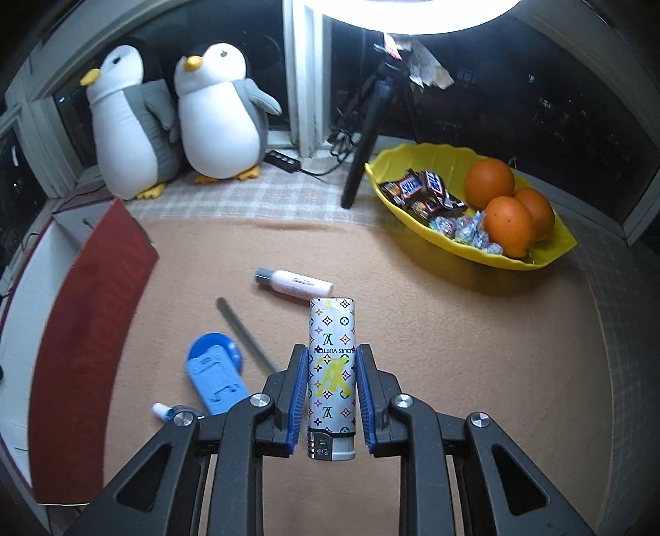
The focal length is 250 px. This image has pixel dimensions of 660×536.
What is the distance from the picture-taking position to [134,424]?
0.159 metres

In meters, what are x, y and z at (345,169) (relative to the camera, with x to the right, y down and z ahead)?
(0.021, -0.170, 0.343)

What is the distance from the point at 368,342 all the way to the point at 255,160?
0.941ft

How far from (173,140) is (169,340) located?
30.0cm

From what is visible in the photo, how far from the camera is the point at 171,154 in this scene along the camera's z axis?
0.304 m

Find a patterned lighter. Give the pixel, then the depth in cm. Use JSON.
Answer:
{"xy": [332, 362], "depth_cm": 10.9}

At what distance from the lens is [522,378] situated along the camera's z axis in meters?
0.190

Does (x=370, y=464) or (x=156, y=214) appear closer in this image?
(x=370, y=464)

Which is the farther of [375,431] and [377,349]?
[377,349]

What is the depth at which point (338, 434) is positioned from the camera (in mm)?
94

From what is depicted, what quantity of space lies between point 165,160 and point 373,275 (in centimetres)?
35.8

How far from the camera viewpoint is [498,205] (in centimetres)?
23.4

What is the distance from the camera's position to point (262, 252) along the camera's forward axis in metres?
0.261

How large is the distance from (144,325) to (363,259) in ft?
0.795

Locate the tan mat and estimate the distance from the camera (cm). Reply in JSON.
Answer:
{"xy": [453, 351], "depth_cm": 20.8}

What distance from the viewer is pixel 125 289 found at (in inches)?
7.92

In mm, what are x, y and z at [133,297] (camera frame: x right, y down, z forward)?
(-215, 12, 215)

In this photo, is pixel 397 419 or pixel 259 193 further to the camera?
pixel 259 193

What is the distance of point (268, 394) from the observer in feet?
0.274
